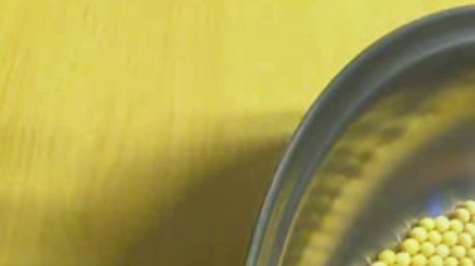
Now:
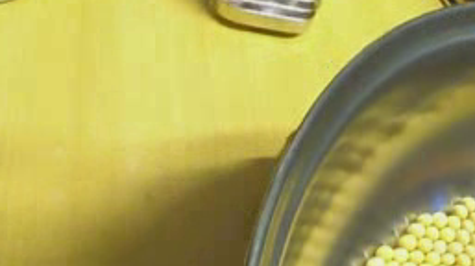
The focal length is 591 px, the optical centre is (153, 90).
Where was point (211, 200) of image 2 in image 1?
out of view
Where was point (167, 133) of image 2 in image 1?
out of view
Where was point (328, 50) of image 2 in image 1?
out of view
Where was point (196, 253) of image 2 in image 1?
out of view
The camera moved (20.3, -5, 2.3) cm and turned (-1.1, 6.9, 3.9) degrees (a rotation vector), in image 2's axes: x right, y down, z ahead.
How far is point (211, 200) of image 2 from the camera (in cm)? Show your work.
In image 1: out of view, so can't triangulate
Depth ≈ 33.1 cm
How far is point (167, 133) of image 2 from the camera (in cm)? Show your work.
In image 1: out of view, so can't triangulate
Depth ≈ 35.9 cm
